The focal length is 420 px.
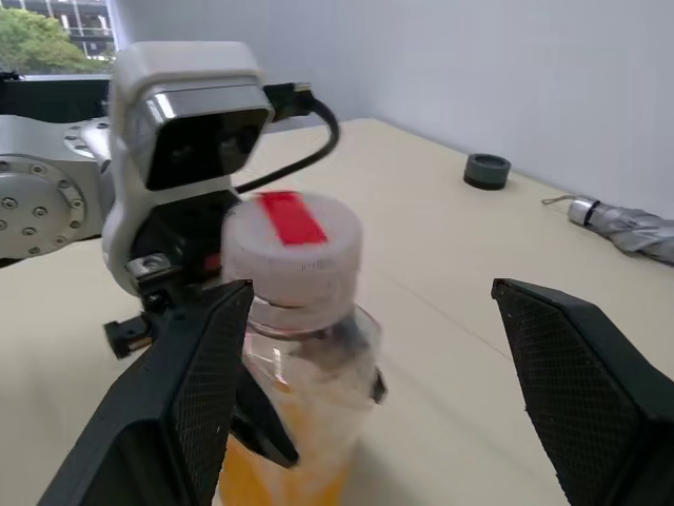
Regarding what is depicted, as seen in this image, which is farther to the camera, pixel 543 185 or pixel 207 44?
pixel 543 185

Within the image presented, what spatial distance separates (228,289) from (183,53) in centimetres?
8.9

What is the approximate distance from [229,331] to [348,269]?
0.046 m

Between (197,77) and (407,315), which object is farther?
(407,315)

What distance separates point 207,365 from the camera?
0.237 feet

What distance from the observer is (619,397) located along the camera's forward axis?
61 millimetres

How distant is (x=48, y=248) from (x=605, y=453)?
0.251 meters

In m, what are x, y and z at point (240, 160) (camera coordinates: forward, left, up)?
(0.172, 0.039, 0.039)

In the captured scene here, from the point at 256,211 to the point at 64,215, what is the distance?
0.141 meters

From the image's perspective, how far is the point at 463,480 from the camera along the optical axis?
242mm

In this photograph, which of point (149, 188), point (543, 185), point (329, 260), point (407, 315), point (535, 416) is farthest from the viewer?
point (543, 185)

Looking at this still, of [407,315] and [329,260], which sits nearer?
[329,260]

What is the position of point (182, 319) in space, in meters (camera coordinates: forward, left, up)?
(0.076, 0.028, -0.012)

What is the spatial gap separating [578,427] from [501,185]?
625 millimetres

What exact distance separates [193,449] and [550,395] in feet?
0.213

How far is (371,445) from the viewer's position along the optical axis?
0.839 feet

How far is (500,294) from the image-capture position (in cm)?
10.3

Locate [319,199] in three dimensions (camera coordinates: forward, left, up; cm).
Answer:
(13.5, 0.4, 1.8)

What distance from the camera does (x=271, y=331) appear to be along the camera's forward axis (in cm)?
12.4

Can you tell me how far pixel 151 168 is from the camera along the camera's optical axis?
0.147 metres

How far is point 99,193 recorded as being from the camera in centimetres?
21.3

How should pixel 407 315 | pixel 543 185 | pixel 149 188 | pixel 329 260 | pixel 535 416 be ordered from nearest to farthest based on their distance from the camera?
pixel 535 416 < pixel 329 260 < pixel 149 188 < pixel 407 315 < pixel 543 185

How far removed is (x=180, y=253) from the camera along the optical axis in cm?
16.0
